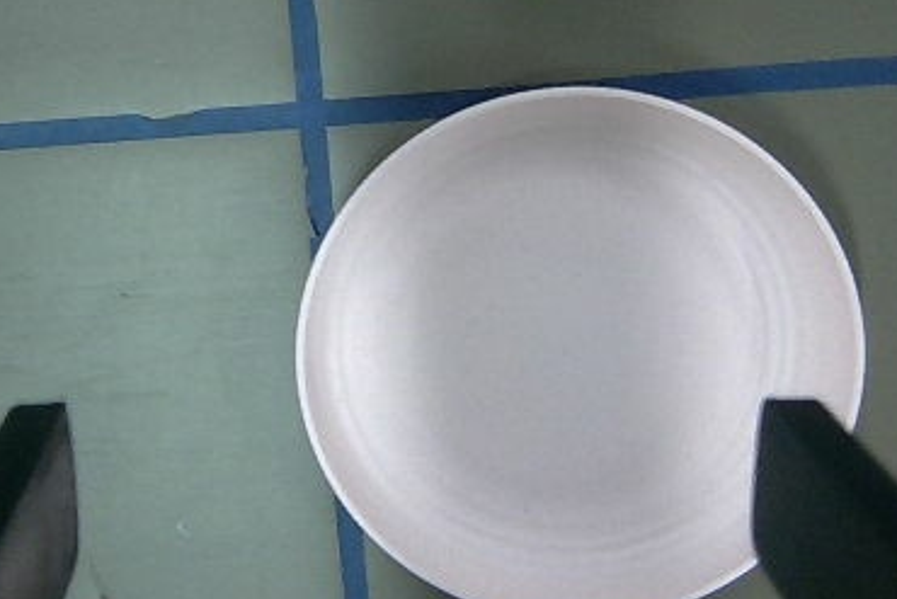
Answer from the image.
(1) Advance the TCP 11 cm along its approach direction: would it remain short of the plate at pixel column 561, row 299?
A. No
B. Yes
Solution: B.
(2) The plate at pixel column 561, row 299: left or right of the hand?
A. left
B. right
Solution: B.
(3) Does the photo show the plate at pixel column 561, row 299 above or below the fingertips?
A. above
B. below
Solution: A.
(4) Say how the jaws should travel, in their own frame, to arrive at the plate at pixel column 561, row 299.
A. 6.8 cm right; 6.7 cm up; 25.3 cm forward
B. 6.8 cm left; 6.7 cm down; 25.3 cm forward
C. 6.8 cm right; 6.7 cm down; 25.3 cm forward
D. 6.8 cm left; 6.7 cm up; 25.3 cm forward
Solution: C.
